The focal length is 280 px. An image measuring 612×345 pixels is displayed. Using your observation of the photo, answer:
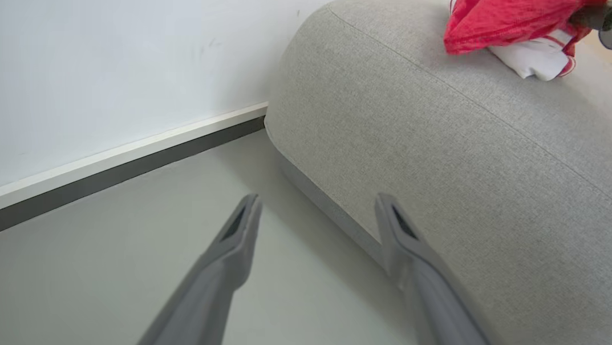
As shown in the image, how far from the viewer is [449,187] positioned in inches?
11.75

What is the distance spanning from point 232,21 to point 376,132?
0.291 metres

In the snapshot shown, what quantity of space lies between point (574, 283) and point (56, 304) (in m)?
0.571

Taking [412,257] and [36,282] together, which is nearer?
[412,257]

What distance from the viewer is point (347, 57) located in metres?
0.343

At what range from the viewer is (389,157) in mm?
333

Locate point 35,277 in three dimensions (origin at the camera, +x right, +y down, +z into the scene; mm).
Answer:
(-341, 132, 333)

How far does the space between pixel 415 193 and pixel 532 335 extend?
0.682 ft

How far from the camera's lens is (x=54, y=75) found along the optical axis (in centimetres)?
31.1

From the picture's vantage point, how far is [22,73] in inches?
11.28

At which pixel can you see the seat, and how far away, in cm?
(459, 151), 28.7 cm

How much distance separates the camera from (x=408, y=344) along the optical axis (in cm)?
40.5

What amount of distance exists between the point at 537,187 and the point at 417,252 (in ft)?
0.863

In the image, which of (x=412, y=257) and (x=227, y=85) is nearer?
(x=412, y=257)

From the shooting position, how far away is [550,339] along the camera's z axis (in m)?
0.283

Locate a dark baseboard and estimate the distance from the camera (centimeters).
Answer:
(92, 187), 43.0 centimeters

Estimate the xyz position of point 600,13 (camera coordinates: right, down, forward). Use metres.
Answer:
(0.295, -0.160, 0.256)

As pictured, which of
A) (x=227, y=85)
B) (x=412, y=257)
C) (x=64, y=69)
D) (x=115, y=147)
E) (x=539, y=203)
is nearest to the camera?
(x=412, y=257)

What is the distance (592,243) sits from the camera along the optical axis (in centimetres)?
23.8
